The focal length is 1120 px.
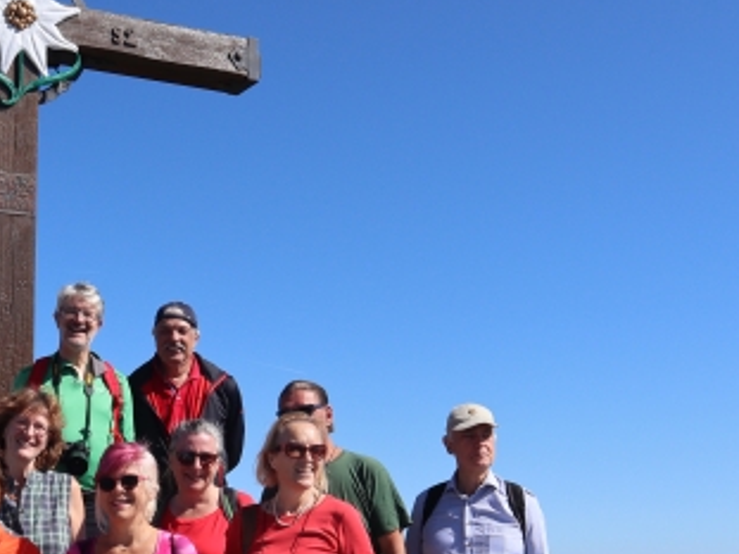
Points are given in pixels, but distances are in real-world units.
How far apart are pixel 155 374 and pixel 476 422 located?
1.71 metres

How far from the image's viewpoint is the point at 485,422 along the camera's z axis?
5885 millimetres

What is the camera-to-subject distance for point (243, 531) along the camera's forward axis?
485 cm

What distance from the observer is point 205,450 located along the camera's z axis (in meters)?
4.77

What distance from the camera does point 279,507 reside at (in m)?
4.87

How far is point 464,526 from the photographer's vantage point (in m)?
5.84

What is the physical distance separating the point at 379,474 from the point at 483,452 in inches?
22.0

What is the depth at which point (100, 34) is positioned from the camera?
23.7 ft

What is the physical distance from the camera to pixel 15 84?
22.0 feet

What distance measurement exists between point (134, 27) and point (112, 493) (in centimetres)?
391

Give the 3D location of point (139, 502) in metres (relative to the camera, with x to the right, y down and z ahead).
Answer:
(-0.94, 0.92, 4.42)

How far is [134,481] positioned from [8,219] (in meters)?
2.68

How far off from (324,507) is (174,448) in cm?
71

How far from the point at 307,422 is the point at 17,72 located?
3.25 metres

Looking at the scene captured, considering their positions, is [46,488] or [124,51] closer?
[46,488]

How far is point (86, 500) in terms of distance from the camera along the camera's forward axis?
5218 mm

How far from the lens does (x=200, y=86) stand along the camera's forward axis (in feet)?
25.7

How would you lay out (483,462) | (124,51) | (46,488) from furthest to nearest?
(124,51), (483,462), (46,488)

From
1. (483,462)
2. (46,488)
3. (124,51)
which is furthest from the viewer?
(124,51)

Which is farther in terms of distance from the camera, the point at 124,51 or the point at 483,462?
the point at 124,51

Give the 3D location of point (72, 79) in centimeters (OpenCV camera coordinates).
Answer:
(-187, -123, 700)

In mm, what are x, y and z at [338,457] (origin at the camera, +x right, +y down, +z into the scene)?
(-167, 954, 5816)
